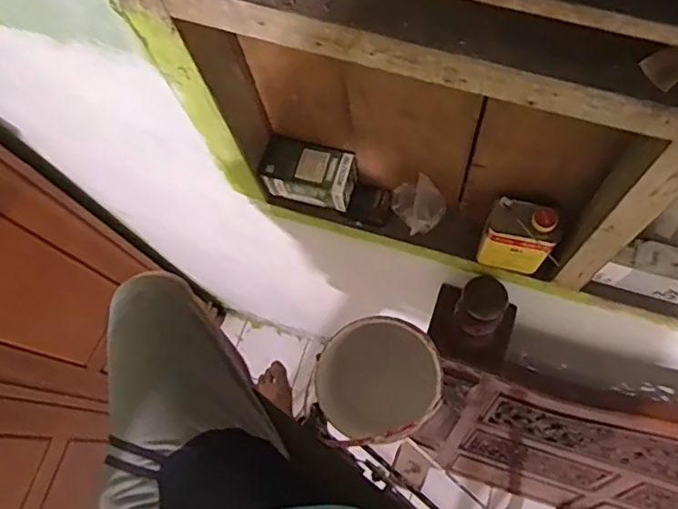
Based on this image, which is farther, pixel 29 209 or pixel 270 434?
pixel 29 209

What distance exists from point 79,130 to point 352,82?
70.9cm

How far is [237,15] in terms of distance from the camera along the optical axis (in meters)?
0.608

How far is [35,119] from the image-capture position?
1223 mm

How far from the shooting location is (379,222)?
1.085 metres

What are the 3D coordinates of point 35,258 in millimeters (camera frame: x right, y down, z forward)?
(-723, 9, 1408)

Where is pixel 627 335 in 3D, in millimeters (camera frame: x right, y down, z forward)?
(747, 210, 1418)

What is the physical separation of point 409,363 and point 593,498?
101.6 centimetres

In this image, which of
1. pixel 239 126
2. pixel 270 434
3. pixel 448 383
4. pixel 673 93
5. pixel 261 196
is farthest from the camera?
pixel 448 383

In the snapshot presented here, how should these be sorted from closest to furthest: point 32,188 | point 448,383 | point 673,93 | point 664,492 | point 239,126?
point 673,93 < point 239,126 < point 448,383 < point 32,188 < point 664,492

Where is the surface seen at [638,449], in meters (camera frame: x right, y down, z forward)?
(0.734, 0.478, 1.340)

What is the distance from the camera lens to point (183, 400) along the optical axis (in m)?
0.639

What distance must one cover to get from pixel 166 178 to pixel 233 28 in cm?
81.1

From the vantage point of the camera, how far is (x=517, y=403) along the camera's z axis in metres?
1.400

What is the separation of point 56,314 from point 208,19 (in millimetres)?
1155

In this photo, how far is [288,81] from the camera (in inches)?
36.00

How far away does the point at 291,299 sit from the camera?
1691 millimetres

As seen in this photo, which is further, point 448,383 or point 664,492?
point 664,492

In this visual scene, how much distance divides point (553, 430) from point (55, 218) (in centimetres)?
134.3

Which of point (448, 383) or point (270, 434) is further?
point (448, 383)

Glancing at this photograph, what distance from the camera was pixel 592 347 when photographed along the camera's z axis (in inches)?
59.60

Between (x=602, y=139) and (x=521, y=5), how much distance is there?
13.71 inches

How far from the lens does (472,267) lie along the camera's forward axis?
3.526 ft
